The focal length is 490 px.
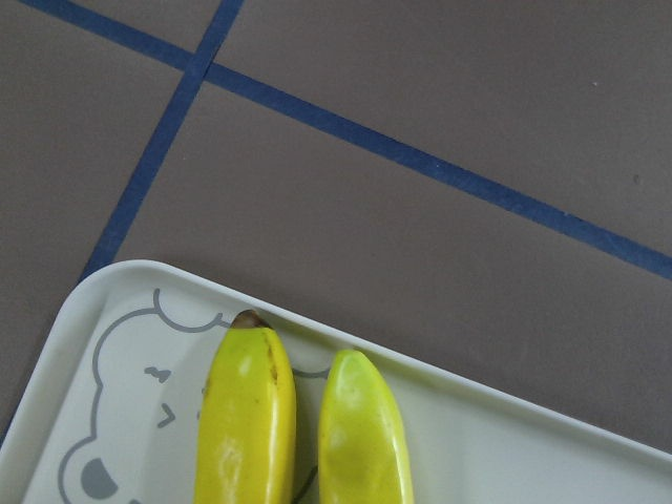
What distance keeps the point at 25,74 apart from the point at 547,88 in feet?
0.80

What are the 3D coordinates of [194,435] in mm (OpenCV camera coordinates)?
(-60, 76, 205)

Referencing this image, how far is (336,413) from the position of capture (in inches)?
7.12

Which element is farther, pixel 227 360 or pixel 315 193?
pixel 315 193

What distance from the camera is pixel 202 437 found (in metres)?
0.18

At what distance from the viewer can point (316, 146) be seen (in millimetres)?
223

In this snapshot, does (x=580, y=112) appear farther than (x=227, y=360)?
Yes

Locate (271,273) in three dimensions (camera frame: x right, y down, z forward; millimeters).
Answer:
(-29, 8, 216)

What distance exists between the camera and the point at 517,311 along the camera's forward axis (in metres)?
0.21

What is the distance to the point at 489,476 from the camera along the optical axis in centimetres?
20.4

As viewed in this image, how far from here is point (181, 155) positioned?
0.729 ft

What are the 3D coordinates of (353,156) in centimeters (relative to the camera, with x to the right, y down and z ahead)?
(0.8, -4.5, 22.3)

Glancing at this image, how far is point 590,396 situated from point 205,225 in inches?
7.24

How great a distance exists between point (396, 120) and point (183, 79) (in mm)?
101

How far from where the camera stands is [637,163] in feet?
0.73

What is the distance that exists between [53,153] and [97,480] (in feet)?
0.47

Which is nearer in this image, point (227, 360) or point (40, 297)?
point (227, 360)

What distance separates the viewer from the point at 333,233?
0.715 ft

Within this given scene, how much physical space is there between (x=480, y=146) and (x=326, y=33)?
0.09 meters

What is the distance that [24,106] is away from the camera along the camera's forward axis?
225mm

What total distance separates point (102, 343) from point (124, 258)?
1.48 inches
